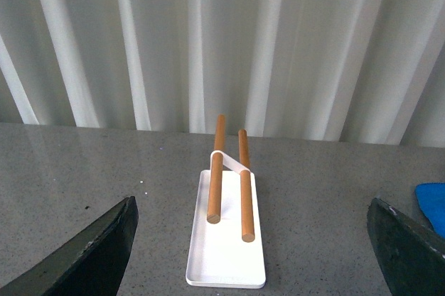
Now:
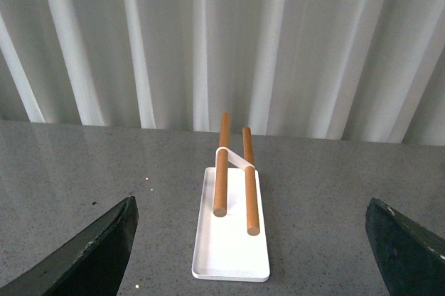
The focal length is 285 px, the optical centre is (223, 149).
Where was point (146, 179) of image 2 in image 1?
[141, 182]
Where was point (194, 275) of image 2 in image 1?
[188, 282]
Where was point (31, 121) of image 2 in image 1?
[24, 122]
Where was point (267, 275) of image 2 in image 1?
[263, 281]
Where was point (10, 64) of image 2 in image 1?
[2, 65]
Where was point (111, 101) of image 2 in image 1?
[105, 102]
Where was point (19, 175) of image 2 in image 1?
[11, 179]
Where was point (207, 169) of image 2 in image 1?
[202, 172]
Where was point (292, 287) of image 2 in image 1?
[288, 293]
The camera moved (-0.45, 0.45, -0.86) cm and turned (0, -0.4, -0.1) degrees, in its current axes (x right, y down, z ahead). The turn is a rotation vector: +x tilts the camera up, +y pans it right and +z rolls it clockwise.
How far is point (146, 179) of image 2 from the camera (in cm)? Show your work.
Match in image 1: (141, 182)
Lens distortion: small
Without the rotation = (141, 182) rotated by (0, 0.4, 0.1) degrees = (143, 182)
Parallax in x = 143 - 146 = -3 px, too small to triangulate
Depth ≈ 55.1 cm
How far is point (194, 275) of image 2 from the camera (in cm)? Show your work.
Match in image 1: (188, 282)
Lens distortion: small
Without the rotation = (188, 282) rotated by (0, 0.4, 0.1) degrees = (190, 282)
Parallax in y = 282 - 275 = 7 px, too small to triangulate
Depth ≈ 37.3 cm
